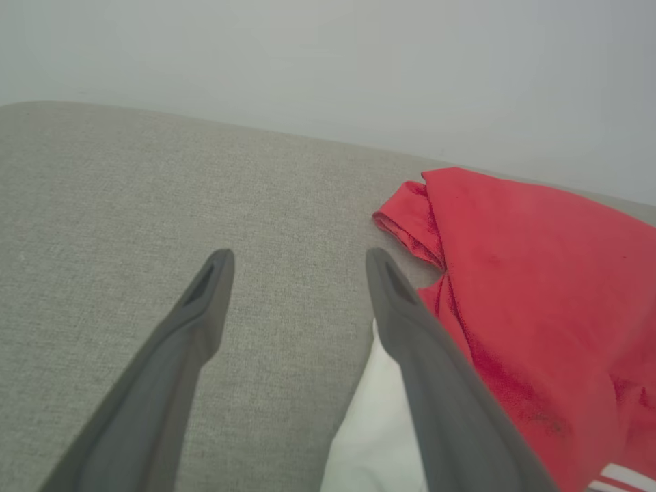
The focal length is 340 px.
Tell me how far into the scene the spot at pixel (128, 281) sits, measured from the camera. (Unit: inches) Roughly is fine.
8 inches
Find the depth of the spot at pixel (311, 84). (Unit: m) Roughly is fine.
0.53 metres
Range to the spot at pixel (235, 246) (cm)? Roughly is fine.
25 centimetres
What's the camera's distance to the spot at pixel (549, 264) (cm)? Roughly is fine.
25 centimetres
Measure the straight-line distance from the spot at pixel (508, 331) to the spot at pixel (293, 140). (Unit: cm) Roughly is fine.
31 centimetres
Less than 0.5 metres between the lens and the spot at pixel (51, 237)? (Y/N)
Y
